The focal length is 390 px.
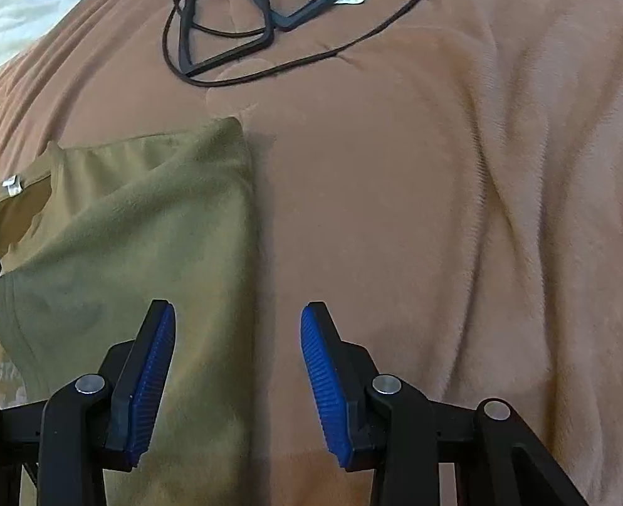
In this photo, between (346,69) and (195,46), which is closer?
(346,69)

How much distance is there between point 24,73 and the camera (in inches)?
17.02

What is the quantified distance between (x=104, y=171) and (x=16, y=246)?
12.1 cm

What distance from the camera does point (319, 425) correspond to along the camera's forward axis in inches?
5.79

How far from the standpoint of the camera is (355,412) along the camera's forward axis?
7.6 centimetres

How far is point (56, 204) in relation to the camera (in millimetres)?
275

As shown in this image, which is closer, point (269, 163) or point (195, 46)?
point (269, 163)

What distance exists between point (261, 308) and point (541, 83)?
187 millimetres

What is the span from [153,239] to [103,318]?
0.054 meters

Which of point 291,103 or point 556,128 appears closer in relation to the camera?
point 556,128

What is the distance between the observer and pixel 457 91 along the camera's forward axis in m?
0.193

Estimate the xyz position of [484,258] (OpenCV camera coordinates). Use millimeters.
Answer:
(73, 3, 154)

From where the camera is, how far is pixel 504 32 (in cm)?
19.5

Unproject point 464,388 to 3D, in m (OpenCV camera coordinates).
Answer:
(0.059, 0.051, 0.135)

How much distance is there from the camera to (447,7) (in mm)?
223

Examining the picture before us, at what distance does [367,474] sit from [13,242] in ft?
1.131

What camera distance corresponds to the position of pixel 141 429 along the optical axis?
0.238ft

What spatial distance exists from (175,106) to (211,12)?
114 millimetres

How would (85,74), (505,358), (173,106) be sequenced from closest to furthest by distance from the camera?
(505,358) < (173,106) < (85,74)

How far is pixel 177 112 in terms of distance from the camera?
0.274m

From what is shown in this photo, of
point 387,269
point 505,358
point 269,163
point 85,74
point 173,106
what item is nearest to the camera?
point 505,358

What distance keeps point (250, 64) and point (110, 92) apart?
15.7 centimetres

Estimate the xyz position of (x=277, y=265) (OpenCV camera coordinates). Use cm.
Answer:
(-1.6, 0.6, 18.7)
